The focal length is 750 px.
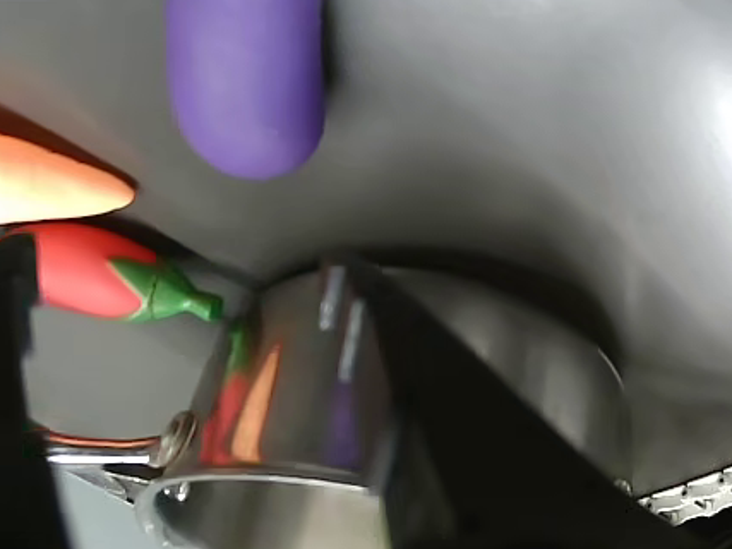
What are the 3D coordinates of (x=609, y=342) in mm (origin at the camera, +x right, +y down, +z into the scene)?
(101, 27, 295)

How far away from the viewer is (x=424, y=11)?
0.199m

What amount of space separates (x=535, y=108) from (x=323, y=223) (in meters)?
0.097

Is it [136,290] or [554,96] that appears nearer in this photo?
[554,96]

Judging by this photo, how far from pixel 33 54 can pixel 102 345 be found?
0.635 ft

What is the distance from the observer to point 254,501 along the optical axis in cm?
35.7

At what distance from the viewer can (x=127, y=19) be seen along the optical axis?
0.719 ft

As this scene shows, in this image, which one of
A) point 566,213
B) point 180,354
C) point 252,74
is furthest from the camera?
point 180,354

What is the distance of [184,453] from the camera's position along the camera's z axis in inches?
9.60

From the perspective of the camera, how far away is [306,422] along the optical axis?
0.225 meters

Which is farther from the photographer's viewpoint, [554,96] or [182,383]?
[182,383]

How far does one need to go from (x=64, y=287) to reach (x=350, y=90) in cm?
15.2

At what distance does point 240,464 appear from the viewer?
221 millimetres

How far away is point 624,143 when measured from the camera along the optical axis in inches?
8.55

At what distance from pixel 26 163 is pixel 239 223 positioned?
0.090 metres

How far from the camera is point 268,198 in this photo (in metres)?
0.273

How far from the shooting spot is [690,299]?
263mm

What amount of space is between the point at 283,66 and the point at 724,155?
0.137 metres

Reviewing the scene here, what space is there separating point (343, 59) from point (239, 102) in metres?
0.043

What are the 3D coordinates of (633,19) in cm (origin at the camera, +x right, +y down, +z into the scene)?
(7.4, -7.2, 18.4)

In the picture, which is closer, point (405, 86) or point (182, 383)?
point (405, 86)

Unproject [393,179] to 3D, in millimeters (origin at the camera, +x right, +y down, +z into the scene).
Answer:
(9, -33, 253)

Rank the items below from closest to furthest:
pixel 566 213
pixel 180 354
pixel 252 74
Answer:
1. pixel 252 74
2. pixel 566 213
3. pixel 180 354
